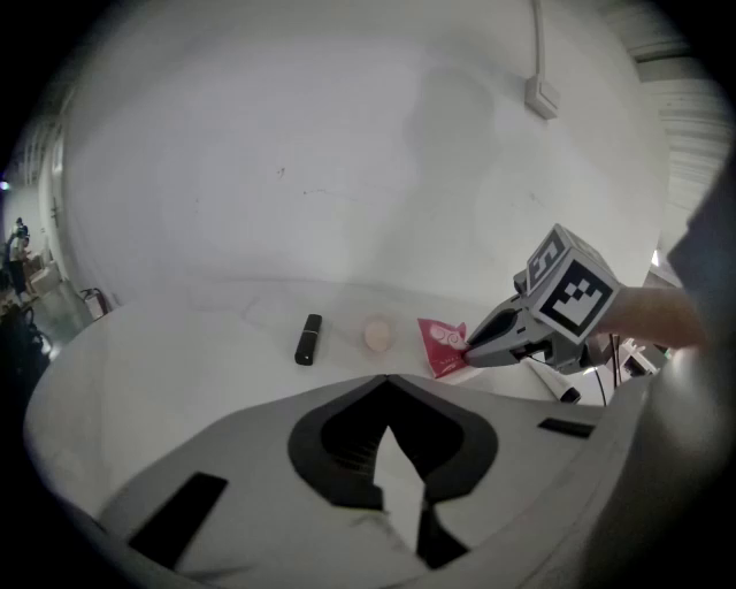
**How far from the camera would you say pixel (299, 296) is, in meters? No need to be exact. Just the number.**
0.29

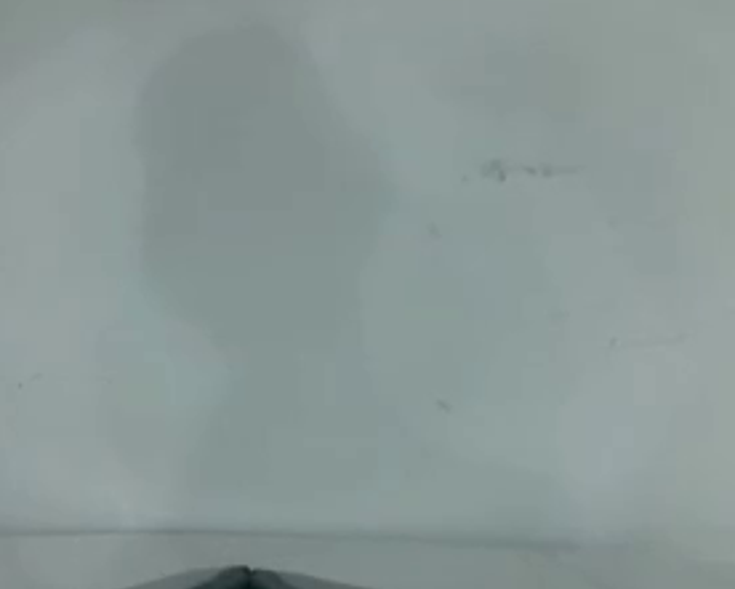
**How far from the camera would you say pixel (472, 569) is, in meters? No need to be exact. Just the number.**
0.29

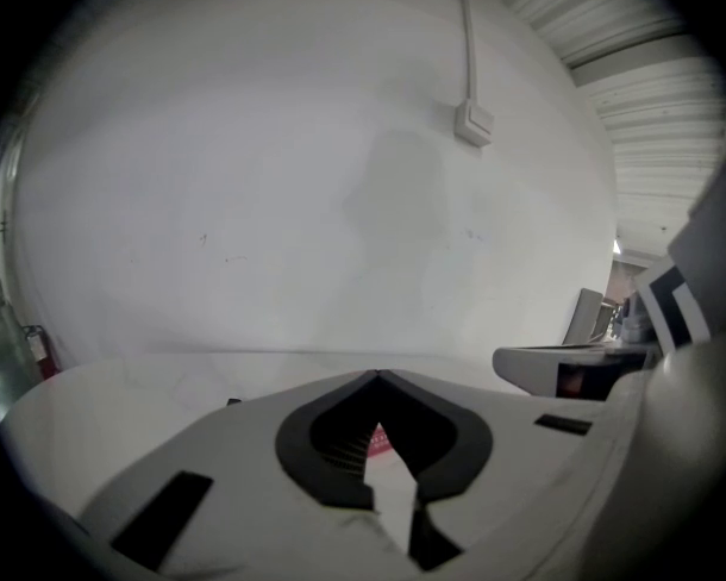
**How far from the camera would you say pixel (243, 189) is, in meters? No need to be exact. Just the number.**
0.26

